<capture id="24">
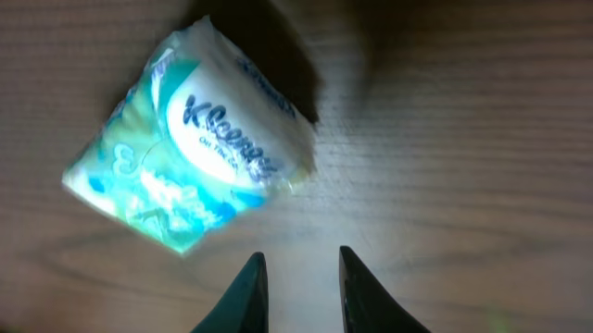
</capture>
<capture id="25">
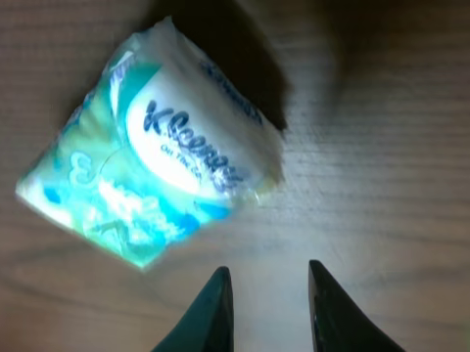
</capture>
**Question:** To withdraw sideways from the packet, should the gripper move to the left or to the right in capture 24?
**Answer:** right

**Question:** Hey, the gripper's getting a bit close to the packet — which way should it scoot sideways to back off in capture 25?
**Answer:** right

